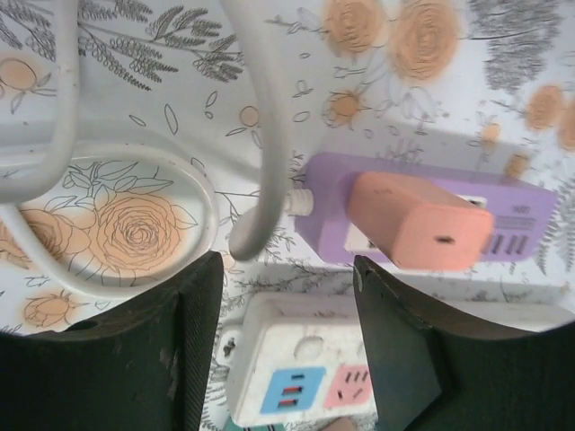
**Is the spot at pixel column 397, row 297 nearer than 20 cm to the camera or not? Write 1 for yes and 0 for no.**
1

**For the spot at pixel column 441, row 162 and the spot at pixel column 156, row 237, how much farther from the camera is the first? A rough figure will do.**
4 cm.

**What is the true 3D distance from the spot at pixel column 352, row 257 to the spot at pixel column 162, row 18? A rough figure will do.**
14 cm.

